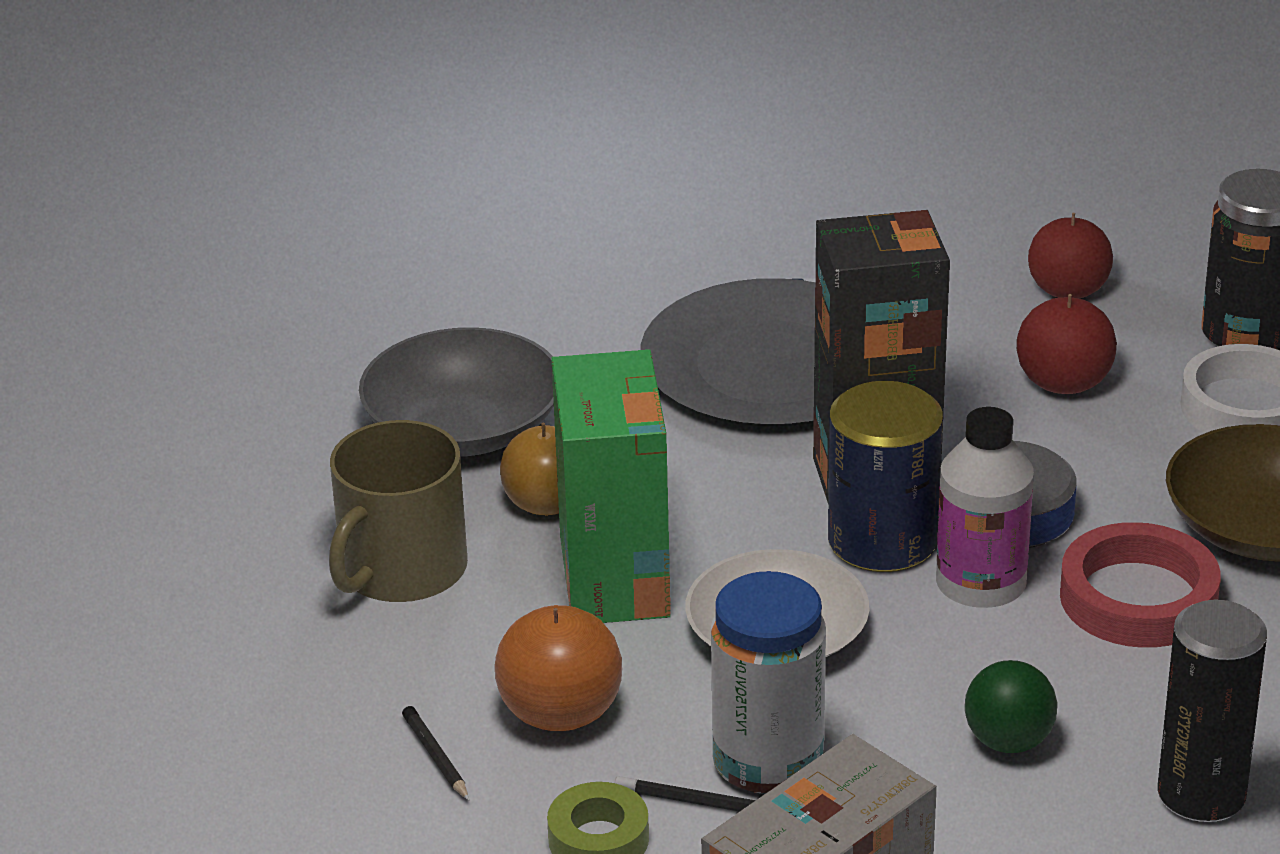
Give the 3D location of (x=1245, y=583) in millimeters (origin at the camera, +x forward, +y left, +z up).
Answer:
(1935, -401, -104)

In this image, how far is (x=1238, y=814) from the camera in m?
1.75

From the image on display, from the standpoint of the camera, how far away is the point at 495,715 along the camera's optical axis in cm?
184.4

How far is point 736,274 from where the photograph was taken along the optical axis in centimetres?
226.6

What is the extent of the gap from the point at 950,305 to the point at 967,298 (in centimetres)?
1.7

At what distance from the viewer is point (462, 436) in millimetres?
2089

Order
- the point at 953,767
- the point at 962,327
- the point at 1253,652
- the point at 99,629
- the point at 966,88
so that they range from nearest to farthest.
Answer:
the point at 1253,652 < the point at 953,767 < the point at 99,629 < the point at 962,327 < the point at 966,88

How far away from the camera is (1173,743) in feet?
5.66

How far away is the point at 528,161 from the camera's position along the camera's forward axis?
2.42 metres

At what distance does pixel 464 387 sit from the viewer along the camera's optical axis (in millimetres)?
2137

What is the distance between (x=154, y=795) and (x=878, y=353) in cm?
55.2

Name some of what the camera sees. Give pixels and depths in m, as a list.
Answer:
- jar (767, 679): 1.718 m
- bowl (462, 385): 2.138 m

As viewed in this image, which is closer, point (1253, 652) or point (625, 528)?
point (1253, 652)

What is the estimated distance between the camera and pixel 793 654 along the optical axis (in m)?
1.72

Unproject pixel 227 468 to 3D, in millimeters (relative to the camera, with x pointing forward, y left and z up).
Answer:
(2070, 292, -29)

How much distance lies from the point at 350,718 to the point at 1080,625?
47.6 cm

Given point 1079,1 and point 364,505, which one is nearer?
point 364,505

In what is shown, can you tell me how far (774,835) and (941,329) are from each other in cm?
43.9
